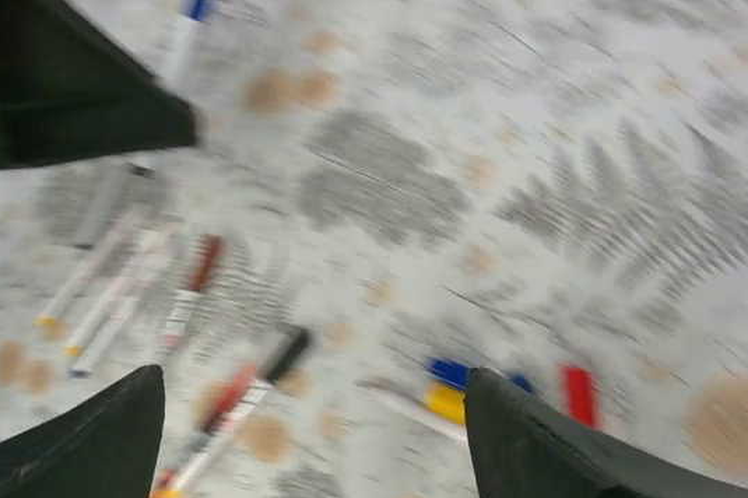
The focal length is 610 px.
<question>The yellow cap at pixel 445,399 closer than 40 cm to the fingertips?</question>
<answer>Yes</answer>
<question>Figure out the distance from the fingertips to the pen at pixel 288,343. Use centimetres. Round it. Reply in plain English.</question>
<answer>Around 23 cm to the pen at pixel 288,343.</answer>
